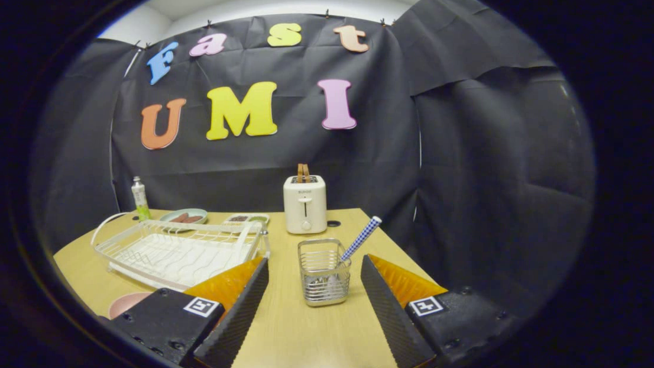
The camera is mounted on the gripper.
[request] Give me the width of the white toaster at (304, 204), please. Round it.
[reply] Roughly 12 cm
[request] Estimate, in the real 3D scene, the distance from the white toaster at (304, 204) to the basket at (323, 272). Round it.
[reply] Roughly 30 cm
